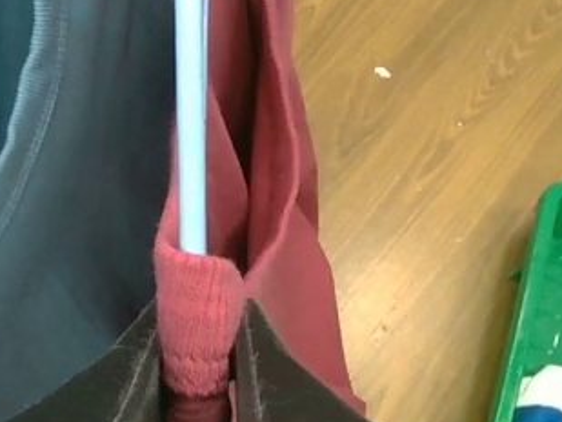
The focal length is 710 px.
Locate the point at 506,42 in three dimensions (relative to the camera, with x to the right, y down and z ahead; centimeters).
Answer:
(19.1, -14.3, 61.8)

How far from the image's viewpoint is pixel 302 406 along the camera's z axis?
0.284 ft

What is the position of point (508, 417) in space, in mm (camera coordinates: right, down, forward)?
(140, 127, 445)

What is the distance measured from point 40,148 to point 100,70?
51 mm

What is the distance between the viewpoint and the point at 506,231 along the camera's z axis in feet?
1.801

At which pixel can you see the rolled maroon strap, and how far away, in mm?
(200, 306), 112 mm

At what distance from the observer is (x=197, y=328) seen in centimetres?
11.3

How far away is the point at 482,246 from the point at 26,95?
1.304 ft

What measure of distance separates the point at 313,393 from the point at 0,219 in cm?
17.3

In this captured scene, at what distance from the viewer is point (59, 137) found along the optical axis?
0.260 meters

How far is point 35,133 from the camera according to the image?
24.1 cm

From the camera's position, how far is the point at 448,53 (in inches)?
24.04

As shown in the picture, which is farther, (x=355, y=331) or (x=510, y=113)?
(x=510, y=113)

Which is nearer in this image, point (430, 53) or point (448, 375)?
point (448, 375)

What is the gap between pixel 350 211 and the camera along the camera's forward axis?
548 millimetres

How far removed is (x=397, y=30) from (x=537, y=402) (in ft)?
1.056

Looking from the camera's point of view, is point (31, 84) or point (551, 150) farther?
point (551, 150)

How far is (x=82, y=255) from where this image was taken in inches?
12.05
